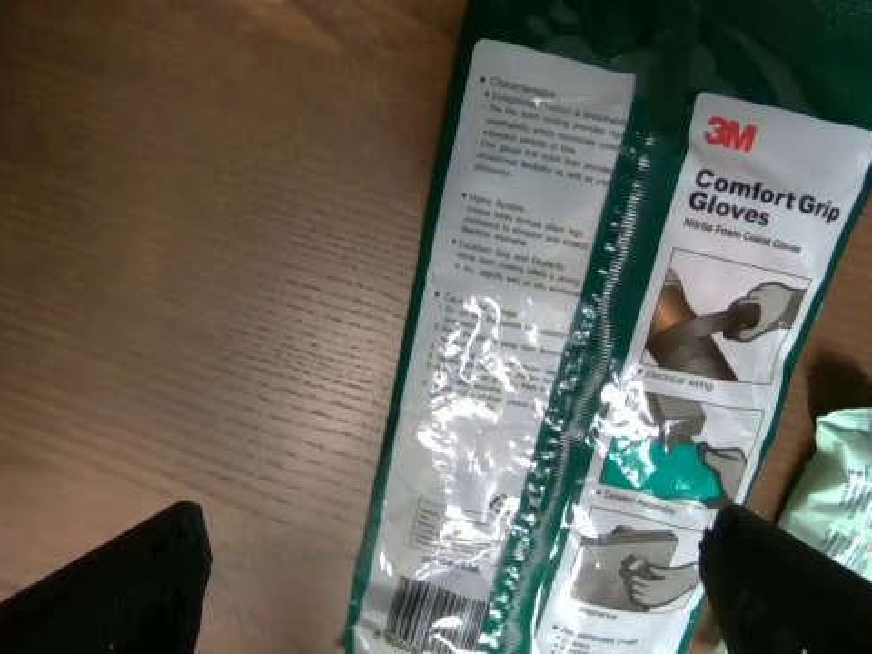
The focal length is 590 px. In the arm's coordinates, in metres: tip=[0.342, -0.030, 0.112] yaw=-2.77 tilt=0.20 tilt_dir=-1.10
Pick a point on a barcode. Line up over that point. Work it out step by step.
Barcode: at (436, 618)
Where the gripper would land: (455, 347)
Gap right in the image ≈ -0.005 m
Gap up in the image ≈ -0.110 m
Image right, in the arm's axes = (cos(yaw), sin(yaw)) = (cos(-2.77), sin(-2.77)) = (-0.932, -0.363)
Image up, in the arm's axes = (-sin(yaw), cos(yaw)) = (0.363, -0.932)
Move = gap right * image right + gap up * image up = -0.005 * (-0.932, -0.363) + (-0.110) * (0.363, -0.932) = (-0.035, 0.104) m
New position = tip + move = (0.342, -0.030) + (-0.035, 0.104) = (0.307, 0.074) m
Length of the move = sqrt((-0.035)^2 + 0.104^2) = 0.110 m
Lined up already (within 0.02 m)? 0.110 >= 0.02, so no
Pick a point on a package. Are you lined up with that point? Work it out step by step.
Package: at (671, 128)
Where the gripper would land: (455, 347)
Gap right in the image ≈ 0.064 m
Gap up in the image ≈ 0.072 m
Image right, in the arm's axes = (cos(yaw), sin(yaw)) = (cos(-2.77), sin(-2.77)) = (-0.932, -0.363)
Image up, in the arm's axes = (-sin(yaw), cos(yaw)) = (0.363, -0.932)
Move = gap right * image right + gap up * image up = 0.064 * (-0.932, -0.363) + 0.072 * (0.363, -0.932) = (-0.034, -0.090) m
New position = tip + move = (0.342, -0.030) + (-0.034, -0.090) = (0.308, -0.120) m
Length of the move = sqrt((-0.034)^2 + (-0.090)^2) = 0.096 m
Lined up (within 0.02 m)? 0.096 >= 0.02, so no
